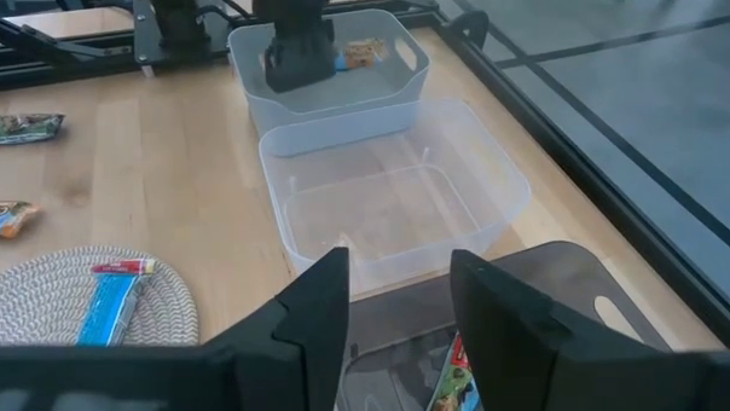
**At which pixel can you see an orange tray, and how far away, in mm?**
I don't see any orange tray in this image.

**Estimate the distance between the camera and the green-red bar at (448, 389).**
about 258 mm

